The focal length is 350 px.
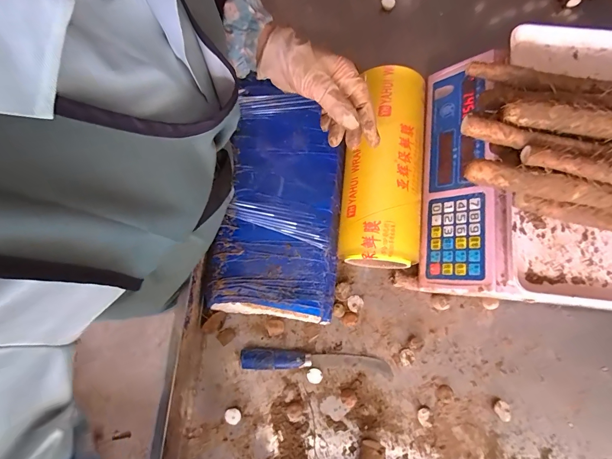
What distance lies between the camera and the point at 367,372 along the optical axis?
0.474 meters

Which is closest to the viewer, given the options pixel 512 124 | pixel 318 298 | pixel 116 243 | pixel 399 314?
pixel 116 243

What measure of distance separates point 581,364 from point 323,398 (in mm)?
356

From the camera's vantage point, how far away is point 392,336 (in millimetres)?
484

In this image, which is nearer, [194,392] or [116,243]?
[116,243]

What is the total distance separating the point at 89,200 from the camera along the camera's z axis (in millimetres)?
173

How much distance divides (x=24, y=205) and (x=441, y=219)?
1.465ft

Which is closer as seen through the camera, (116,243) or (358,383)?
(116,243)

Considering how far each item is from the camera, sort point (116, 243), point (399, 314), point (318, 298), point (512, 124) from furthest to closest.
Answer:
point (399, 314), point (318, 298), point (512, 124), point (116, 243)

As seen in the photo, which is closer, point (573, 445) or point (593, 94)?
point (593, 94)

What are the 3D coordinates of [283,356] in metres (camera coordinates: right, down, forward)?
(-0.030, 0.169, 0.458)

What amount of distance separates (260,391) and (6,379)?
34.2cm

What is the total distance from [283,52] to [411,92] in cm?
19.4

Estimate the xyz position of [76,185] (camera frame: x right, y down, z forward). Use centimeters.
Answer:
(-11.1, -2.1, 16.7)

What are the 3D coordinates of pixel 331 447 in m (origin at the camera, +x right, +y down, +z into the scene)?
(0.033, 0.287, 0.454)

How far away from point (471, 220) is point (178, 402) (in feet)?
1.416

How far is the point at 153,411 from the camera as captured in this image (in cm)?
108.3

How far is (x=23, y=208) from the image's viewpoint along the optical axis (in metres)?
0.145

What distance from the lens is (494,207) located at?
42.8 centimetres

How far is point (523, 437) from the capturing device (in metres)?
0.455

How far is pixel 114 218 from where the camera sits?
0.188 meters

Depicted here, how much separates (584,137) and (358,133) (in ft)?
0.759

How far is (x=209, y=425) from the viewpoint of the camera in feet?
1.520
